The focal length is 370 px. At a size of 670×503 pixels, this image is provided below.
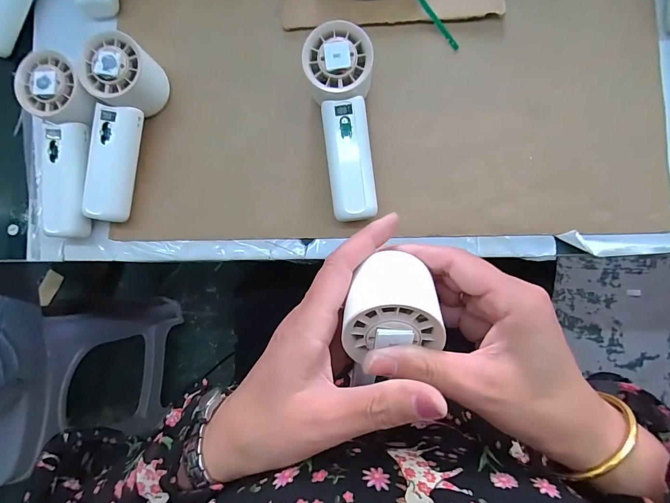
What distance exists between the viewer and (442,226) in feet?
1.087

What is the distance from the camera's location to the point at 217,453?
0.207 m

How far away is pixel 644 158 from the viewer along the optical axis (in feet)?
1.075

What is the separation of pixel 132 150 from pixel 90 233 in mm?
89

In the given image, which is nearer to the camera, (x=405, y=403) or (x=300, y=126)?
(x=405, y=403)

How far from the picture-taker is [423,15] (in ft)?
1.117

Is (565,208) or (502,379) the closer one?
(502,379)

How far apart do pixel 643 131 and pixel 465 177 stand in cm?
16.4

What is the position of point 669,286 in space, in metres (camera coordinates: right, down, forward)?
(0.914, 0.097, 1.012)

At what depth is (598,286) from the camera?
1.028 meters

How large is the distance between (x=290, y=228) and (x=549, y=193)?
23.3 cm

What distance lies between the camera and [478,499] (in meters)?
0.182

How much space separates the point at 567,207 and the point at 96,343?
2.956 feet

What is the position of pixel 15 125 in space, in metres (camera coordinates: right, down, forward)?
(-0.324, -0.128, 0.375)

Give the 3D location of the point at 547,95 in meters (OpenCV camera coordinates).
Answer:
(0.192, -0.142, 0.335)

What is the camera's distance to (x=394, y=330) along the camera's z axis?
0.202 metres

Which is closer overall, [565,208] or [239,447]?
[239,447]

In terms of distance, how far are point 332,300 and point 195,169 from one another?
0.218 metres

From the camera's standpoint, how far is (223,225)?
350mm

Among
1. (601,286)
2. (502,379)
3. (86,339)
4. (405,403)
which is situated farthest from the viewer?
(601,286)

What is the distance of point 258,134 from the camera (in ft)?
1.158

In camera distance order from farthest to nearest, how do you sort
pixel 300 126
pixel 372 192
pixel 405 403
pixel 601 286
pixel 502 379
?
pixel 601 286, pixel 300 126, pixel 372 192, pixel 502 379, pixel 405 403

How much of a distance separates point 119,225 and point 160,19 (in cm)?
21.1
